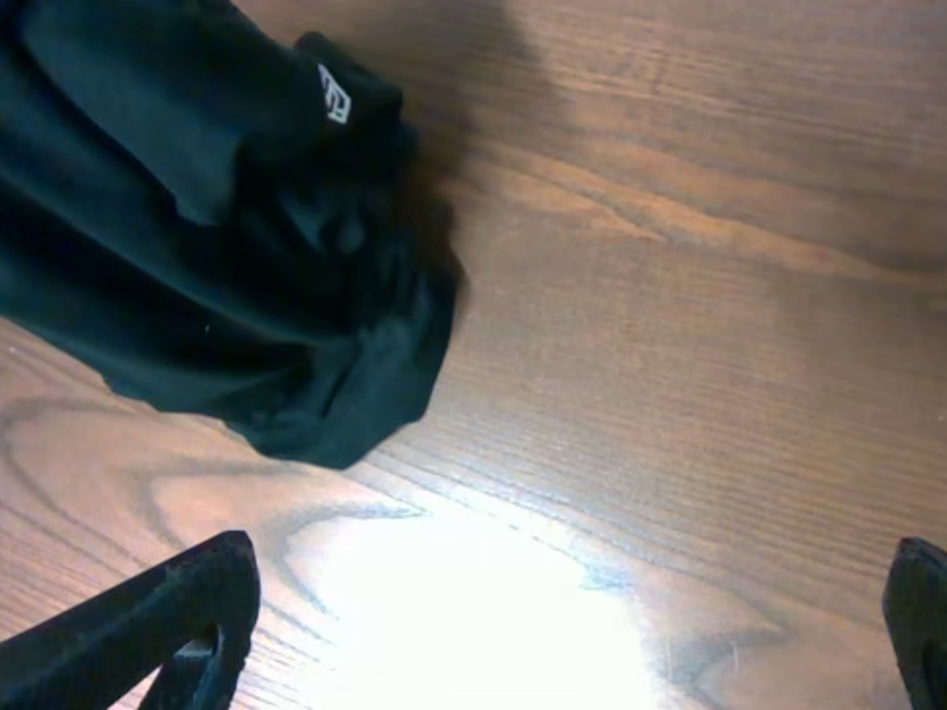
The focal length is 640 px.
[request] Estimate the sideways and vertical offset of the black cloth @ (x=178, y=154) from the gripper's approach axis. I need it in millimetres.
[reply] Shift 127 millimetres to the left and 44 millimetres up.
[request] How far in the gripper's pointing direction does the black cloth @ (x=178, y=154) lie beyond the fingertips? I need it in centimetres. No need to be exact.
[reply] Still 14 centimetres.
